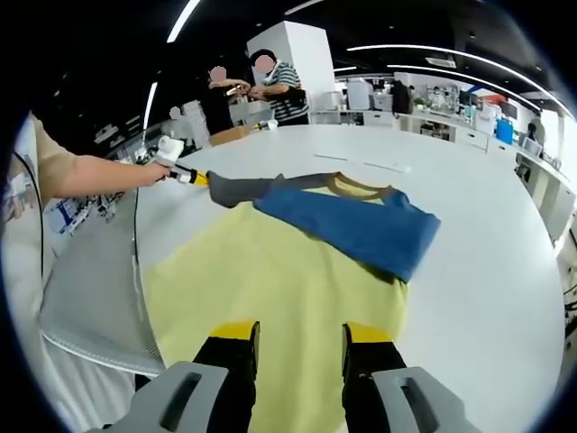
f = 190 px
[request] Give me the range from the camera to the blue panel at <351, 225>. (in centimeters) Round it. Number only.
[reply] 26
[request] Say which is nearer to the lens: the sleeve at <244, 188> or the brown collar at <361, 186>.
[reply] brown collar
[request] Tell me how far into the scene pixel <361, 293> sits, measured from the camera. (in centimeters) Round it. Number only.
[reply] 18
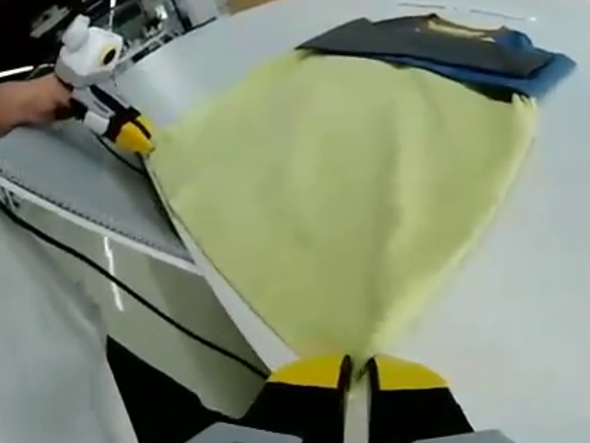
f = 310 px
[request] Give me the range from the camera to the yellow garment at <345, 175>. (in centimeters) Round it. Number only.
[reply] 19
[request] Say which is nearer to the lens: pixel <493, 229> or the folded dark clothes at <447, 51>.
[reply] pixel <493, 229>
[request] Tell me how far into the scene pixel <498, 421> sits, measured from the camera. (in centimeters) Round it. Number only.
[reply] 7
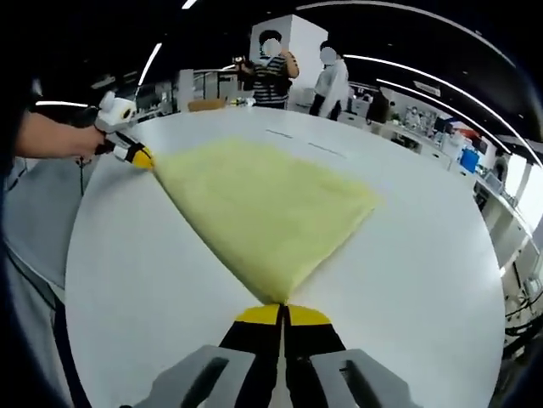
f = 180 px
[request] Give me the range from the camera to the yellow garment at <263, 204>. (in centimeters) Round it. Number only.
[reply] 20
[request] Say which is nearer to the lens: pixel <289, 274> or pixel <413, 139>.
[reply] pixel <289, 274>
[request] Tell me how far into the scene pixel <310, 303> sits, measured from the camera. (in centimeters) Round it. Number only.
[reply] 12
